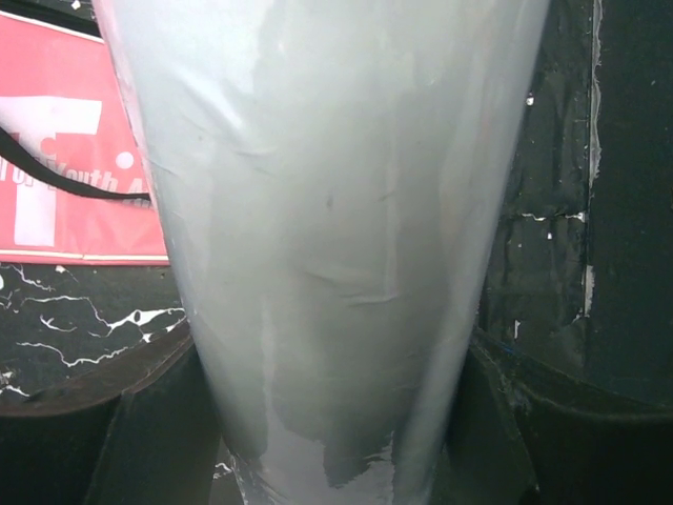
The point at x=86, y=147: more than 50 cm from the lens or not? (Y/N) N.
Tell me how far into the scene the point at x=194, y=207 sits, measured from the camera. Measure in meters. 0.067 m.
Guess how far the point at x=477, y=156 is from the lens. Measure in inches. 2.6 in.
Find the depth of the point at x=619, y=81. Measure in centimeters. 29.3 cm.
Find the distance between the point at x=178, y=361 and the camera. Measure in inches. 3.7 in.
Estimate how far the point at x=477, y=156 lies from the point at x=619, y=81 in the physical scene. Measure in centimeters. 29.6 cm.
